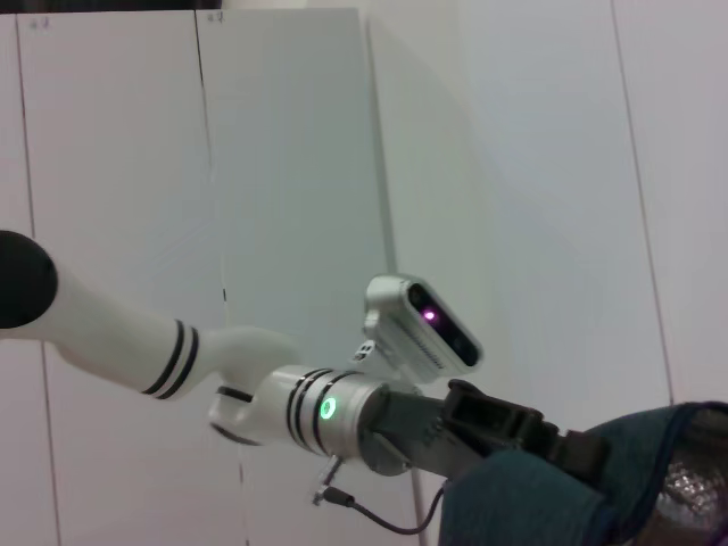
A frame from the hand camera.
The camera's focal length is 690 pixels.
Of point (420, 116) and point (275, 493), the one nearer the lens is point (420, 116).
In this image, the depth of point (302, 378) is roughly forty-six centimetres.
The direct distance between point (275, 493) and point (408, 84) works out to eighty-six centimetres.
